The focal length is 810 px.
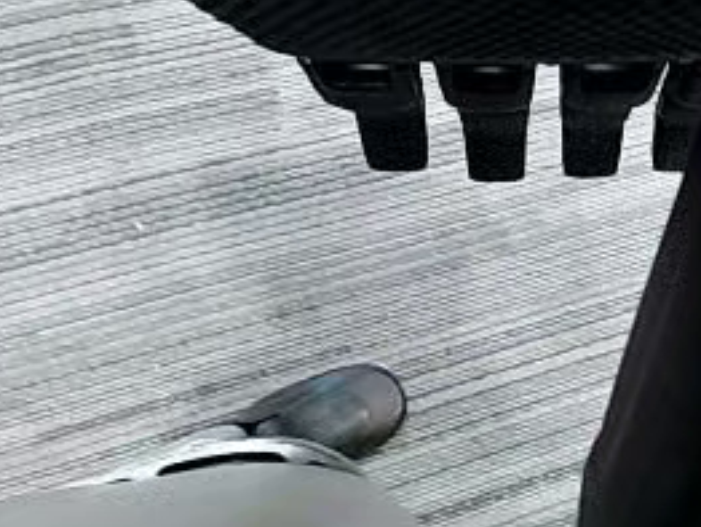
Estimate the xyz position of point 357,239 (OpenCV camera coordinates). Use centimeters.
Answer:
(0.7, -1.8, 62.6)

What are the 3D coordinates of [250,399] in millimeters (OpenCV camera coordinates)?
(-68, 98, 617)

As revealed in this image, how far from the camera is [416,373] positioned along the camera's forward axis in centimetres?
60.9

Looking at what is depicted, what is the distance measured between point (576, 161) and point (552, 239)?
46.7cm

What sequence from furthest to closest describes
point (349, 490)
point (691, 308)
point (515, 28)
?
point (349, 490), point (515, 28), point (691, 308)

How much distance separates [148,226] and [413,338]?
8.02 inches

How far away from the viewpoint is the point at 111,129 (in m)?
0.649

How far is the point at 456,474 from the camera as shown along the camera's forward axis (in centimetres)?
59.6

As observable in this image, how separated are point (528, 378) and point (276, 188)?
0.768 ft

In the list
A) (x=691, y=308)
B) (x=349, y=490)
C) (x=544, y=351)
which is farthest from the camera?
(x=544, y=351)

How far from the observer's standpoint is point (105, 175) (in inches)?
25.39

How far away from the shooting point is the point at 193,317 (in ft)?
2.057

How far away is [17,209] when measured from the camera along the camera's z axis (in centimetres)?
64.6

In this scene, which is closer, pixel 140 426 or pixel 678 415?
pixel 678 415

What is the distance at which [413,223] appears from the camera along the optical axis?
625 mm

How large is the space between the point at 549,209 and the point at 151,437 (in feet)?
1.081

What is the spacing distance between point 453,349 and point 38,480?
29.2cm

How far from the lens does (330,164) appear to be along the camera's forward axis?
63.5 cm

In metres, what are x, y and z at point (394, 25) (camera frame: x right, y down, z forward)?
(0.005, -0.024, 0.083)

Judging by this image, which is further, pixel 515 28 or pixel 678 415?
pixel 515 28

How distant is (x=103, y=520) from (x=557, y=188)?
55.7cm

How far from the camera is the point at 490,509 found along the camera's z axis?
58.9 cm
